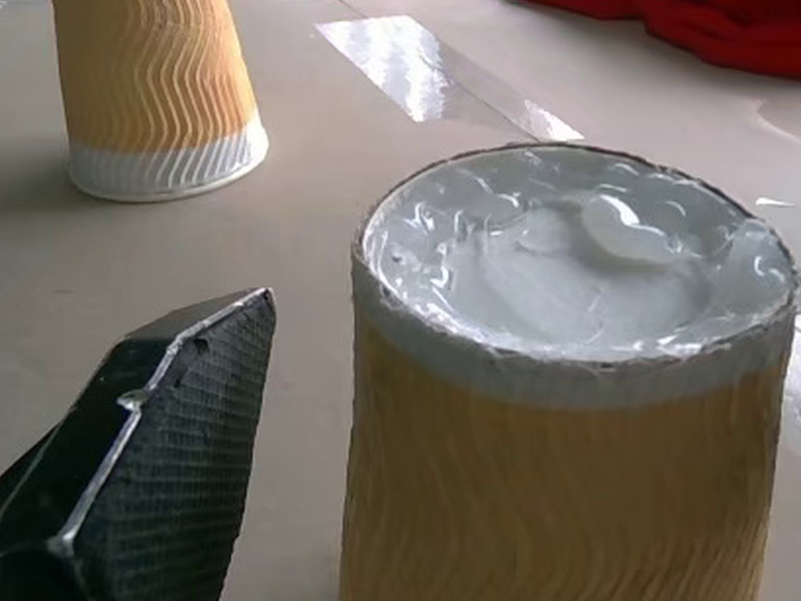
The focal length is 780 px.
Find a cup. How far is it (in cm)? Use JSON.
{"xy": [161, 116], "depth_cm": 26.8}
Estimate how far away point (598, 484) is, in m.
0.085
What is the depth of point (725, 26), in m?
0.435
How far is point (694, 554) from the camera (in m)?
0.090
